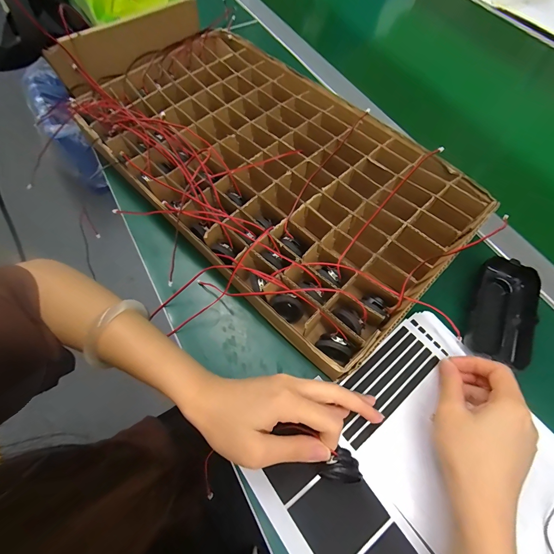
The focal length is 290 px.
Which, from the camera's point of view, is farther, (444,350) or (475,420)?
(444,350)

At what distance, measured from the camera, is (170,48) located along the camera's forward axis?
1.268 ft

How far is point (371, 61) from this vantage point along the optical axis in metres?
1.01

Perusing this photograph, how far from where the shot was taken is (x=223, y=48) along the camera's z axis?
0.43m

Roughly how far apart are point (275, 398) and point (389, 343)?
131 mm

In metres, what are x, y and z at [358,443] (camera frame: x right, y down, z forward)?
(0.067, 0.138, 0.240)

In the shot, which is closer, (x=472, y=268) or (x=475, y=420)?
(x=475, y=420)

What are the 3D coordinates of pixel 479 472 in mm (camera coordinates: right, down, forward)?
(130, 125, 187)

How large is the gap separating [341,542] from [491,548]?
9.7 cm

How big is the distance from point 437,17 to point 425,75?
151 mm

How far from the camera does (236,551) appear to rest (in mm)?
315

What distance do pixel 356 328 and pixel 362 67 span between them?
1.13 m

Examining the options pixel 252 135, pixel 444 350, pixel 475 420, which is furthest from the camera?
pixel 252 135

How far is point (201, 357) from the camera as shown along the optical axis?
0.896ft

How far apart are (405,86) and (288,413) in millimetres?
1210

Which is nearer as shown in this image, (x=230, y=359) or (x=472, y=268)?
(x=230, y=359)

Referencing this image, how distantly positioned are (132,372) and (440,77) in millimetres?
1227

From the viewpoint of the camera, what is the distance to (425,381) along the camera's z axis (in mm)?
259

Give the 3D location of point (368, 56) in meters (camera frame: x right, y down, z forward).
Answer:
(0.316, -0.762, 1.005)

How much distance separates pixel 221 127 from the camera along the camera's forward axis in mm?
370

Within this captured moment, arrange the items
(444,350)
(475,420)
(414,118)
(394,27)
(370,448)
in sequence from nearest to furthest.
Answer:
(475,420)
(370,448)
(444,350)
(394,27)
(414,118)

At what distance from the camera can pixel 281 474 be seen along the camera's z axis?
0.23 meters

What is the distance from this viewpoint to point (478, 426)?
19.8 cm
